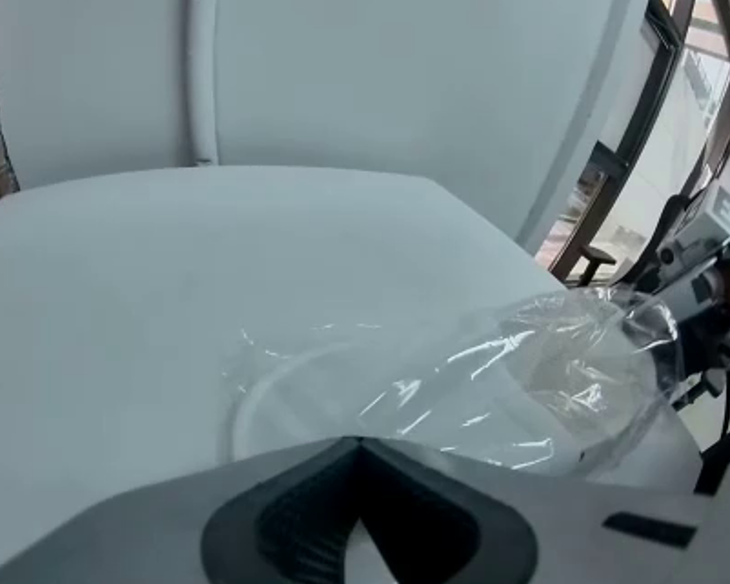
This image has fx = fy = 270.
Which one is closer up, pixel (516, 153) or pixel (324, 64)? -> pixel (324, 64)
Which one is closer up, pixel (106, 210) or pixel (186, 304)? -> pixel (186, 304)
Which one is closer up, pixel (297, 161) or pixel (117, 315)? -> pixel (117, 315)
